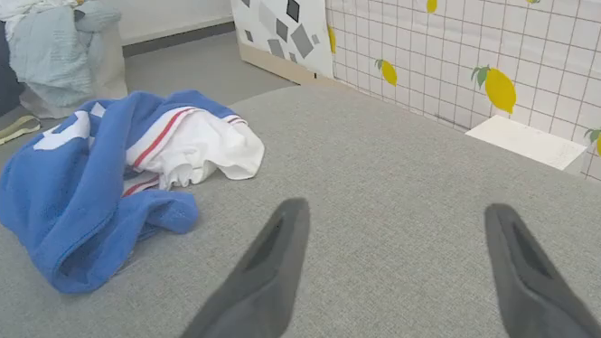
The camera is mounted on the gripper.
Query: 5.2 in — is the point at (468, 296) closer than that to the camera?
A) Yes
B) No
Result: B
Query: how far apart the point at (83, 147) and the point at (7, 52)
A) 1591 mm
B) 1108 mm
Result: B
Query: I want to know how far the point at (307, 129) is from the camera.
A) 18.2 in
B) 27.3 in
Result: A
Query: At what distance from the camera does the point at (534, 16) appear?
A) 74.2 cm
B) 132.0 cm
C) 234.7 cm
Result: A
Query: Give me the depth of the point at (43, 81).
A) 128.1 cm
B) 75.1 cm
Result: A
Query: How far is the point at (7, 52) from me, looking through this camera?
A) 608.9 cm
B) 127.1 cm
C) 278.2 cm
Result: B
